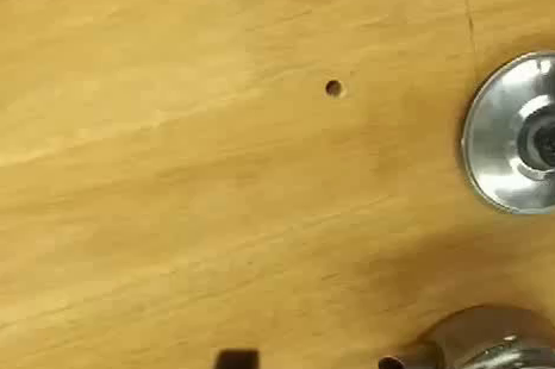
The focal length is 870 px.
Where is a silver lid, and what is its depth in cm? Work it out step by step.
Position in the image: (544, 112)
Edge pixels: (540, 51), (540, 212)
Span in pixels = 212 - 51 = 161 px
Actual span ≈ 9.4 cm
Distance from the camera = focal length · actual span / span in pixels = 870 · 9.4 / 161 = 50.8 cm
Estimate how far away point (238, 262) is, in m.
0.50
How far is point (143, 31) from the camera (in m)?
0.44
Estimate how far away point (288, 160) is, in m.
0.48
